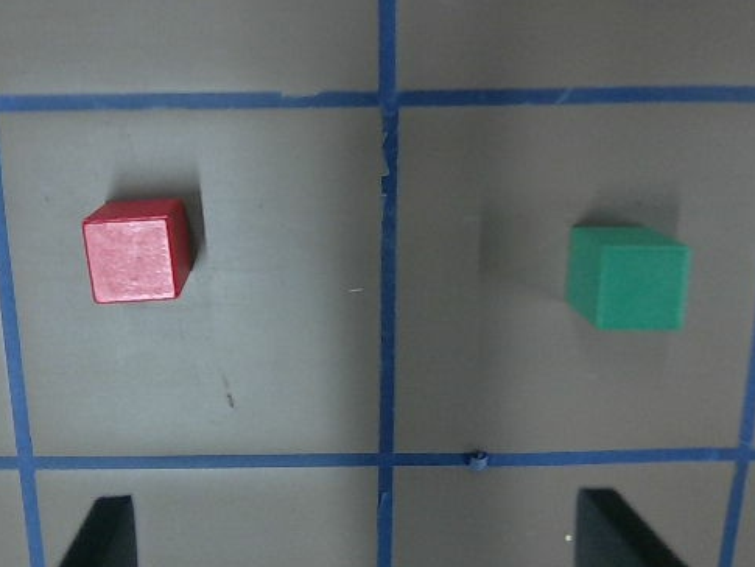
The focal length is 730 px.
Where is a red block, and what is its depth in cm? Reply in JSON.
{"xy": [139, 250], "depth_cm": 40.3}
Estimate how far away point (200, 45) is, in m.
0.419
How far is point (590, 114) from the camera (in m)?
0.428
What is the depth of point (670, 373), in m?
0.476
